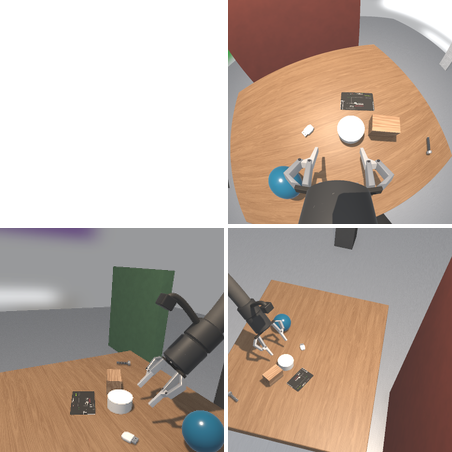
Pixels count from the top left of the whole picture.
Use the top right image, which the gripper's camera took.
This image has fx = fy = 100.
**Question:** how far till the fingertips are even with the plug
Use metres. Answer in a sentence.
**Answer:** The approach-axis offset between the TCP and the plug is 0.060 m.

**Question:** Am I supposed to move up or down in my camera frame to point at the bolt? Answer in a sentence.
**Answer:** In the gripper's camera frame, the direction toward the bolt is down.

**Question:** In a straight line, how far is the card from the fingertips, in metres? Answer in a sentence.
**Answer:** The card sits 0.138 m from the gripper's fingertips.

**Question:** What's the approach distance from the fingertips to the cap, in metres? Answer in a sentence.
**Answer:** The along-axis distance from the fingertips to the cap works out to 0.040 m.

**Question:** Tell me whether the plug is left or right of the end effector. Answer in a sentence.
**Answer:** The plug lies to the gripper's left.

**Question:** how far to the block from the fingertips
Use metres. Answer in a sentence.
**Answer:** From the fingertips, the distance to the block comes to 0.098 m.

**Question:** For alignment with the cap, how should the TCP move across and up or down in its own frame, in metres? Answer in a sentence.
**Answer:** You point straight at the cap after moving 0.023 m to the right and 0.023 m up.

